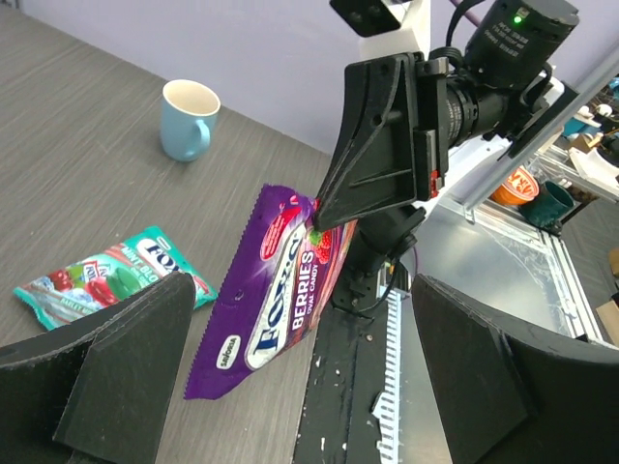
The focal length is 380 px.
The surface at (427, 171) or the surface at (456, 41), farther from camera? That's the surface at (456, 41).
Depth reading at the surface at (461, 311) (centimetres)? Depth: 10.2 cm.
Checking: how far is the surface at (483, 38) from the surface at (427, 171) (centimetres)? roughly 10.8 cm
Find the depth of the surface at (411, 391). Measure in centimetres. About 51.0 cm.
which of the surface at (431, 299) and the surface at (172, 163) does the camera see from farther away I think the surface at (172, 163).
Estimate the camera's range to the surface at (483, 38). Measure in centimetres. Depth: 27.0 cm.
